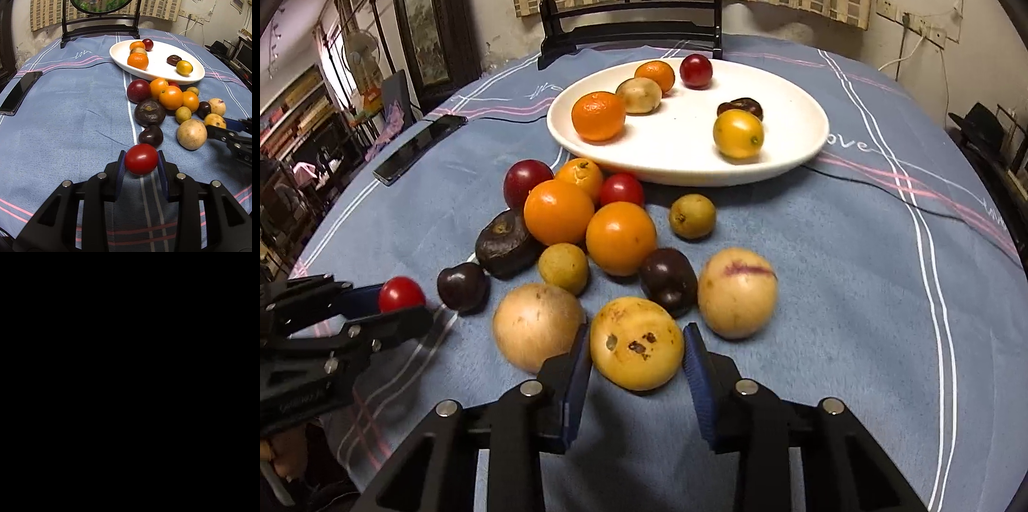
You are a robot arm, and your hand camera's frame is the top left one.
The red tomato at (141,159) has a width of 31 mm.
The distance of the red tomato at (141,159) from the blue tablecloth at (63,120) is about 134 mm.
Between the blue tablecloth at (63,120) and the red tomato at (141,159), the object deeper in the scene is the blue tablecloth.
